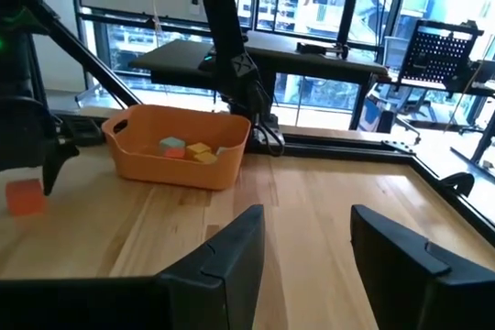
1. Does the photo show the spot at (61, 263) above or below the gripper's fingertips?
below
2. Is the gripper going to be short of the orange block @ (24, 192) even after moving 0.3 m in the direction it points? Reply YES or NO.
NO
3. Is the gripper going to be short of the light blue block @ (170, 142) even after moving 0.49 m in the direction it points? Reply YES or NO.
NO
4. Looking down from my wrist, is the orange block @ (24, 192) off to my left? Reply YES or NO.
YES
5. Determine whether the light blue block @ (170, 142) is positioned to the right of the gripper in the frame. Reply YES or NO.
NO
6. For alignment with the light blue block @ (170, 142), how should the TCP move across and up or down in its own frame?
0.201 m to the left / 0.084 m down
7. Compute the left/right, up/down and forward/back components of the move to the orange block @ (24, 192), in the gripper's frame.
0.313 m to the left / 0.094 m down / 0.215 m forward
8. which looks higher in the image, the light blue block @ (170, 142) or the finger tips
the light blue block @ (170, 142)
